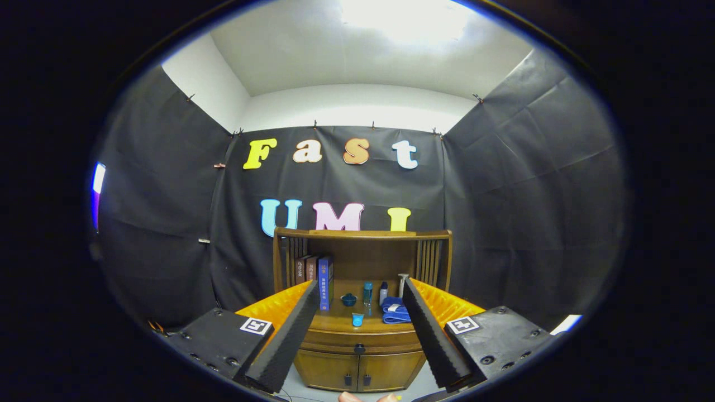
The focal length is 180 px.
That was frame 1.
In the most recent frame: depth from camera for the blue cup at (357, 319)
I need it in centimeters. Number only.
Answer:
55.4
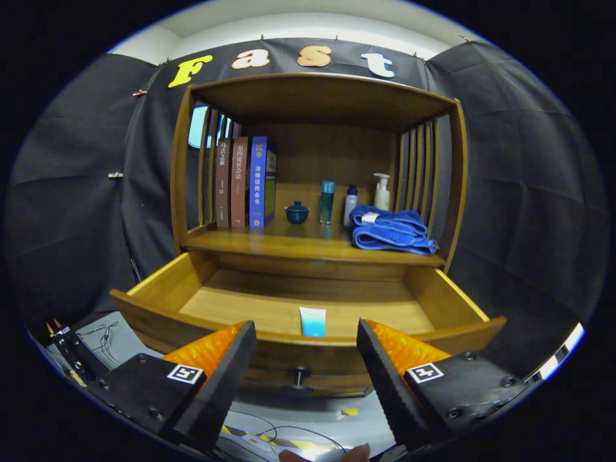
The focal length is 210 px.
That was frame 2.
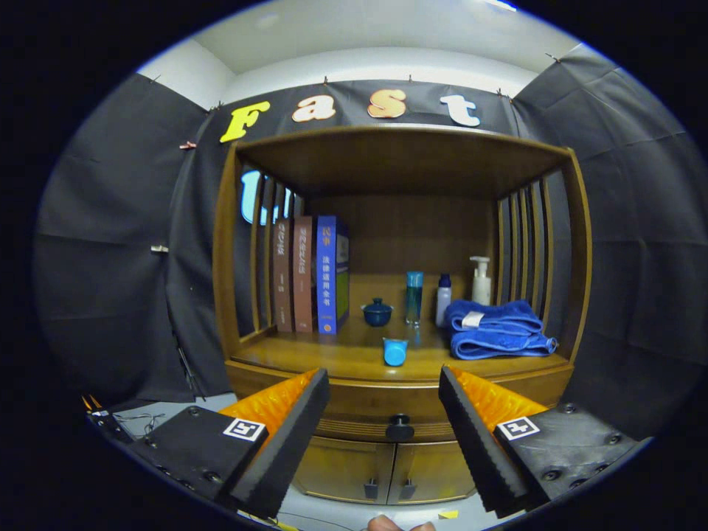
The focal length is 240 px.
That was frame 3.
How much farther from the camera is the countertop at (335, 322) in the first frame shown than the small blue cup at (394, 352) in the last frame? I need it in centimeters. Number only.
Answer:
21.2
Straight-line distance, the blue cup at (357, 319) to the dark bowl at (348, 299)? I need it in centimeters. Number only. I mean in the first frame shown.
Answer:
15.5
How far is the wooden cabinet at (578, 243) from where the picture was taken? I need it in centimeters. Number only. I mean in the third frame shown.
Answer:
23.5
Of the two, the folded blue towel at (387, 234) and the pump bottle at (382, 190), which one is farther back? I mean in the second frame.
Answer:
pump bottle
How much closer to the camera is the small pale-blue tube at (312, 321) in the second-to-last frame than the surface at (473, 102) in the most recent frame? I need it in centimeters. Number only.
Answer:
57.6
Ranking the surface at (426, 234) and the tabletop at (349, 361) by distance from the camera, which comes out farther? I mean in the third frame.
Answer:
surface at (426, 234)
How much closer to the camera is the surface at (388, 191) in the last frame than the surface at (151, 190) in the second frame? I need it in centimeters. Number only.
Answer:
35.2
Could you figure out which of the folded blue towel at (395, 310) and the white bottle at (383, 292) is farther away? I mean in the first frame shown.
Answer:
white bottle
